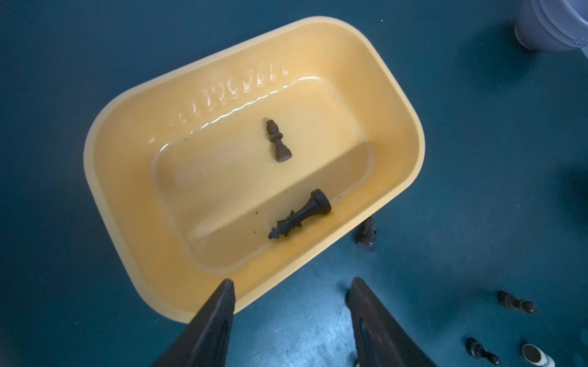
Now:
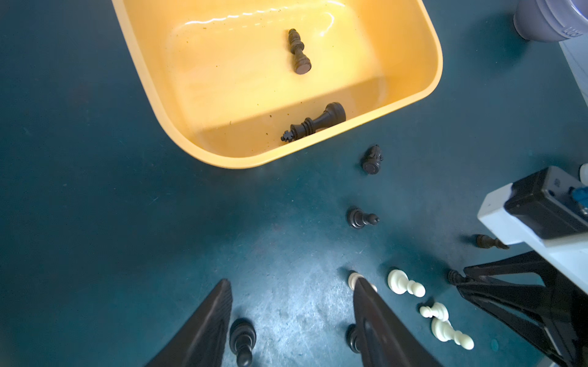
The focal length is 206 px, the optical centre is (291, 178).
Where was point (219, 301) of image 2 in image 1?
on the gripper
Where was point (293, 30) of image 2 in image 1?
[271, 121]
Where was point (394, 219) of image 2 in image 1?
[398, 293]
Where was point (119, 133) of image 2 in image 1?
[118, 263]
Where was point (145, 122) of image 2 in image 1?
hidden
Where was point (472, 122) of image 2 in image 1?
[477, 162]
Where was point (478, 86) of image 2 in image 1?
[480, 119]
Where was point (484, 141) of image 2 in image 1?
[494, 180]
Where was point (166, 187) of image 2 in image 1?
hidden
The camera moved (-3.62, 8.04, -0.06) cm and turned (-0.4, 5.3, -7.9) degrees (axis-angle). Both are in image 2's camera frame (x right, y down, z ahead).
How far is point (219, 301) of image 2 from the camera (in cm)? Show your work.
Same point in image 1: it moves with the camera, so can't triangulate
Depth ≈ 7.9 cm
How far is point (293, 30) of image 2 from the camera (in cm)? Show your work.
Same point in image 1: (271, 121)
Lens distortion: small, but non-square pixels can throw off triangulation
Depth ≈ 21.1 cm
